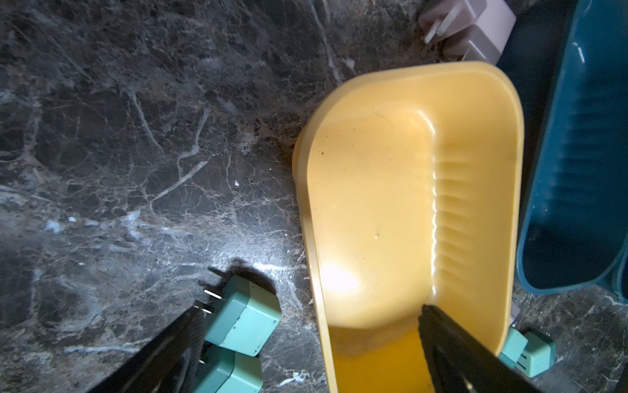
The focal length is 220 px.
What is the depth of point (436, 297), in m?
0.238
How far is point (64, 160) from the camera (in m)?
0.136
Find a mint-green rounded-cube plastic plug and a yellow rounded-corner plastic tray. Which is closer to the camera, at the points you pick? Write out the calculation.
Mint-green rounded-cube plastic plug: at (245, 318), depth: about 16.1 cm
Yellow rounded-corner plastic tray: at (406, 160), depth: about 20.2 cm
Depths: 16.1 < 20.2
Closer: mint-green rounded-cube plastic plug
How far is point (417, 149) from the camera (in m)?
0.203
